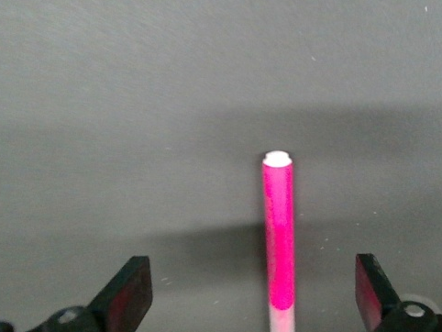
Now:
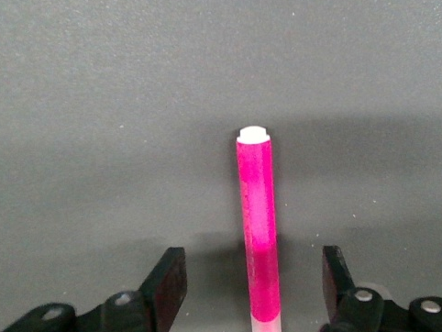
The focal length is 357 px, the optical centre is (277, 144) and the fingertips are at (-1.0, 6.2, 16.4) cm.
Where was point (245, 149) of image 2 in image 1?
[270, 171]
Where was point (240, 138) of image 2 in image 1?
[266, 160]
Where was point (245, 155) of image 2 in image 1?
[270, 175]
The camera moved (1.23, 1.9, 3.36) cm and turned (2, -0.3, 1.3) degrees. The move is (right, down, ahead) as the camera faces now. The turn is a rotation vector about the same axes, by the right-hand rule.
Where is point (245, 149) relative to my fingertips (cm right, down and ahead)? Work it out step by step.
Same point in image 1: (270, 171)
Lens distortion: small
Corrected for the turn = (270, 171) rotated by (-2, 0.3, -1.3) degrees = (273, 184)
Disparity in y = 184 − 149 = 35 px
Pixels from centre = 184 − 144 = 40 px
Depth = (focal length × move down − pixels from centre × move ahead) / disparity = (357 × 1.9 − 40 × 3.36) / 35 = (678.3 − 134.4) / 35 = 543.9 / 35 = 15.5 cm
Right of the camera = (x − centre x) × depth / focal length = (245 − 277) × 15.5 / 357 = -1.4 cm
Down from the camera = (y − centre y) × depth / focal length = (149 − 144) × 15.5 / 357 = 0.2 cm
Offset = (right, down, depth) − fingertips = (-1.4, 0.2, 15.5) − (-1.0, 6.2, 16.4) = (-0.4, -6.0, -0.9) cm
If I closed now, would that point be between the fingertips? no
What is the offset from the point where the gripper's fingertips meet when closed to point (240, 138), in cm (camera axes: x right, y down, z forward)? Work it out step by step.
Same point in image 1: (266, 160)
Lens distortion: small
Corrected for the turn = (266, 160) rotated by (-2, 0.3, -1.3) degrees = (268, 173)
Disparity in y = 173 − 138 = 35 px
Pixels from centre = 173 − 144 = 29 px
Depth = (focal length × move down − pixels from centre × move ahead) / disparity = (357 × 1.9 − 29 × 3.36) / 35 = (678.3 − 97.44) / 35 = 580.86 / 35 = 16.6 cm
Right of the camera = (x − centre x) × depth / focal length = (240 − 277) × 16.6 / 357 = -1.7 cm
Down from the camera = (y − centre y) × depth / focal length = (138 − 144) × 16.6 / 357 = -0.3 cm
Offset = (right, down, depth) − fingertips = (-1.7, -0.3, 16.6) − (-1.0, 6.2, 16.4) = (-0.7, -6.5, 0.2) cm
If I closed now, would that point be between the fingertips? no
